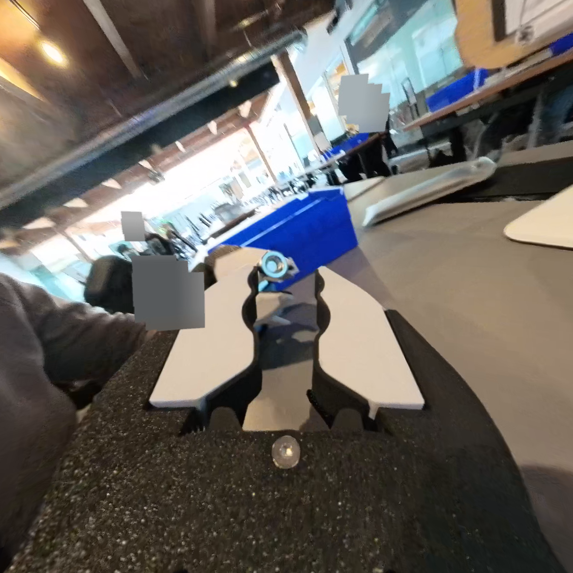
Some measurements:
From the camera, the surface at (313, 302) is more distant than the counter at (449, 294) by 112 millimeters.
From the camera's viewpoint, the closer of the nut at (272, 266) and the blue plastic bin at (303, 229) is the nut.
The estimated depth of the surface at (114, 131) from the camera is 3816 millimeters.
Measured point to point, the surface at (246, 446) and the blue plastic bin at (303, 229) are 355 millimeters apart.
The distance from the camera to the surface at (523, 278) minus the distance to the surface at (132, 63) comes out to -3101 millimeters.
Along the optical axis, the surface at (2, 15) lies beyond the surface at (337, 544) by 2264 millimeters.
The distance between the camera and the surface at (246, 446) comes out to 49 millimeters.
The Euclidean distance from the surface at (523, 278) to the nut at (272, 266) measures 208 millimeters.
